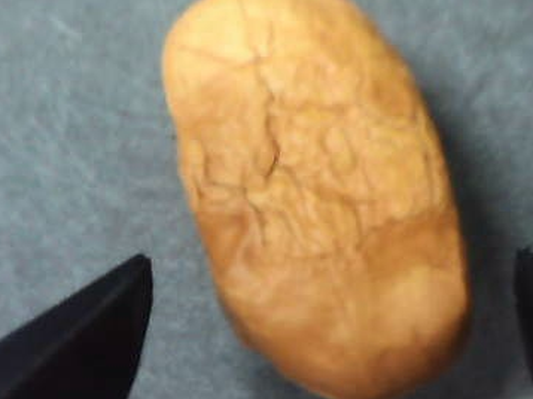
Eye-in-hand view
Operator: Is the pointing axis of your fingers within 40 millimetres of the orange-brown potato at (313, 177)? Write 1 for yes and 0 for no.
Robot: 1
